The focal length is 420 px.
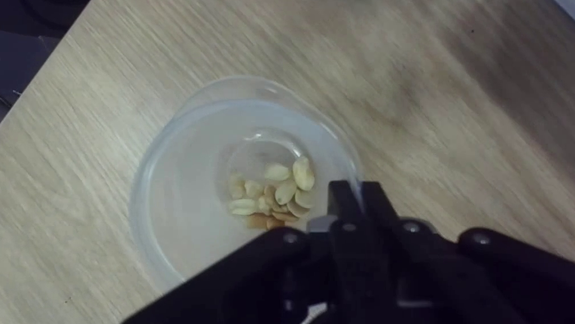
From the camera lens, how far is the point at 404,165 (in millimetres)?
234

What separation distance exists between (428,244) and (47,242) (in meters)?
0.285

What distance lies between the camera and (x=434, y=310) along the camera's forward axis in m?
0.095

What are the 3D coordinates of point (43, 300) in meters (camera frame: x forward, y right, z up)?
(0.314, -0.183, -0.104)

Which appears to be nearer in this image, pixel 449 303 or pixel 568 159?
pixel 449 303

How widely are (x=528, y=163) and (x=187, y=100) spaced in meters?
0.194

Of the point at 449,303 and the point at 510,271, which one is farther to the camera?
the point at 510,271

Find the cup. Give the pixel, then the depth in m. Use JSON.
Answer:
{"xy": [191, 192], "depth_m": 0.233}

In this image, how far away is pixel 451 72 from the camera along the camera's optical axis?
0.722ft

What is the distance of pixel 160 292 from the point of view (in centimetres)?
28.8

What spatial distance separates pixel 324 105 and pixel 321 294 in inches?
5.29

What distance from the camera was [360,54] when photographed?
0.229 m

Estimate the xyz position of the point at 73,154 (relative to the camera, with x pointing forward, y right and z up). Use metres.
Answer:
(0.284, -0.146, 0.005)

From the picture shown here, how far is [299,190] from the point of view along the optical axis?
23.9 centimetres

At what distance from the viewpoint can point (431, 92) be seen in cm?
22.4

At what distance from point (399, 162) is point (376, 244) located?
12.4 cm

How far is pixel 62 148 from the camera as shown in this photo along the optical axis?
0.285 metres

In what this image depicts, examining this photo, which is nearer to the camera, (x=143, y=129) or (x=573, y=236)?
(x=573, y=236)
